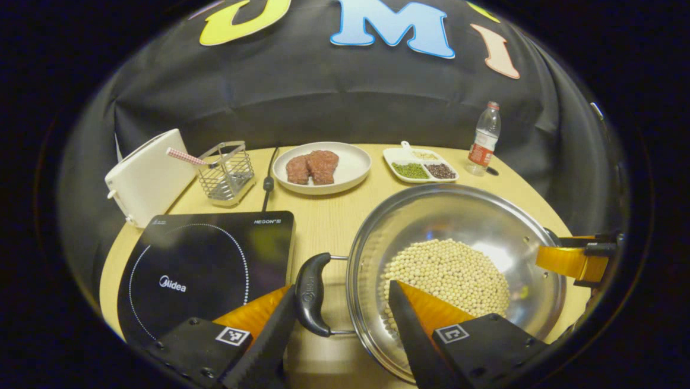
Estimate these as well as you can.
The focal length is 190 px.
Does the camera see the black cooktop at <198, 267> from a shorter distance than the spot at pixel <418, 126>? Yes
How much is the distance from the shiny steel pot at <456, 226> to the black cooktop at <198, 267> in mm? A rough figure will do. 334
What depth would a depth sensor at the camera report for the shiny steel pot at <456, 226> in mm? A rough figure will do. 233
Give the 3D distance separating the spot at pixel <206, 168> and the spot at pixel <291, 74>. (Unit: mm) A rough figure will do. 352
Tell me which of the spot at pixel <481, 222> and the spot at pixel <206, 168> sits nearer to the lens. spot at pixel <481, 222>
what is distance of the spot at pixel <291, 74> to the camera
(Unit: mm) A rough figure will do. 398
I want the one farther from the camera, the spot at pixel <323, 118> or the spot at pixel <337, 341>. spot at pixel <323, 118>
Checking: how far is the spot at pixel <406, 173> from my camera right now in mm? A rough figure will do. 389
